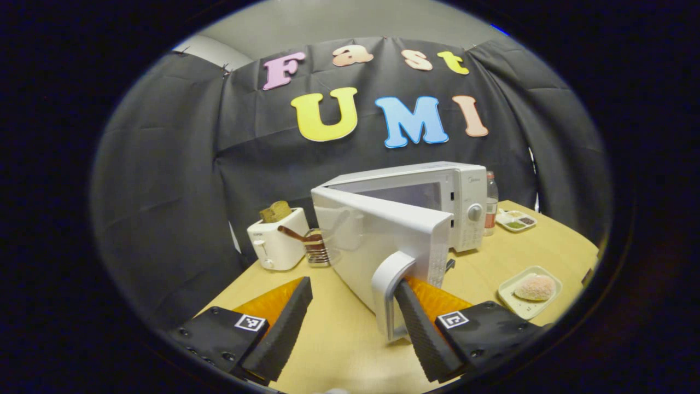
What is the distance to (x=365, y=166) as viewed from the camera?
824 mm

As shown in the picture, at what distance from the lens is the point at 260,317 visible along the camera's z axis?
0.228 feet

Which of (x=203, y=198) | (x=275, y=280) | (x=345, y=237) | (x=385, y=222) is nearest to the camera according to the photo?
(x=385, y=222)

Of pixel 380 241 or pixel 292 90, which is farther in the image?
pixel 292 90

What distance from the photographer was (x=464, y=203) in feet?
1.189

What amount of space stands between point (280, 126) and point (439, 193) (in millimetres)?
814

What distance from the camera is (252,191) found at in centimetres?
81.6

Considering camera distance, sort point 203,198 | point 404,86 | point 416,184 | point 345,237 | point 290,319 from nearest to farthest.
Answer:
point 290,319 → point 345,237 → point 416,184 → point 203,198 → point 404,86

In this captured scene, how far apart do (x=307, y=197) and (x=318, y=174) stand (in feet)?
0.453

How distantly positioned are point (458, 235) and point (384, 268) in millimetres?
366

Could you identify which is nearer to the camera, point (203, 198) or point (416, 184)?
point (416, 184)

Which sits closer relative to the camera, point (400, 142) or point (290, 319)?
point (290, 319)

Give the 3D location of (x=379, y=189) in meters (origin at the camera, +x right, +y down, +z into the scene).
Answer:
(0.068, -0.029, 0.407)

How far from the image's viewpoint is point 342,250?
0.307 metres

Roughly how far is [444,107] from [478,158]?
0.381 metres

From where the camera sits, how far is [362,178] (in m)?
0.407

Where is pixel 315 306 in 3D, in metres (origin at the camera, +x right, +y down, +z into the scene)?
(-0.080, 0.281, 0.329)

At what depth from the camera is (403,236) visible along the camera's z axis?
13.8 centimetres

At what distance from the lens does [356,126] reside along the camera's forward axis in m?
0.791

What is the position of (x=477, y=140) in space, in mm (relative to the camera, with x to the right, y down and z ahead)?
(737, -390, 763)

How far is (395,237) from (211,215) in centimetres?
92.3

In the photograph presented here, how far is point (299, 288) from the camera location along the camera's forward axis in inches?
4.68

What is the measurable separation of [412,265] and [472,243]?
0.407 meters
